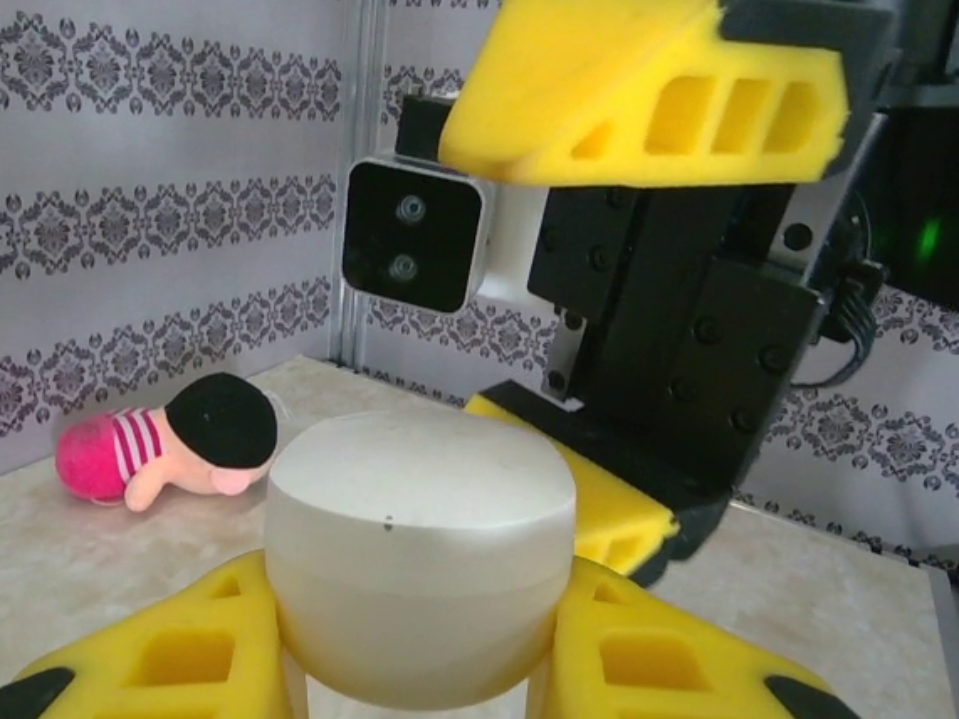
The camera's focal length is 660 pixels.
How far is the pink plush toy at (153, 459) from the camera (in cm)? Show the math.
Actual size ≈ 17.1 cm
Edges: (71, 490), (275, 416)
Size in pixels = √((275 − 71)² + (490 − 416)²) = 217 px
Distance from the camera = focal length × actual size / size in pixels = 660 × 17.1 / 217 = 52.0 cm
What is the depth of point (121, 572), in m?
0.477
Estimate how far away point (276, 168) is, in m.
0.763
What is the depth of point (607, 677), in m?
0.069
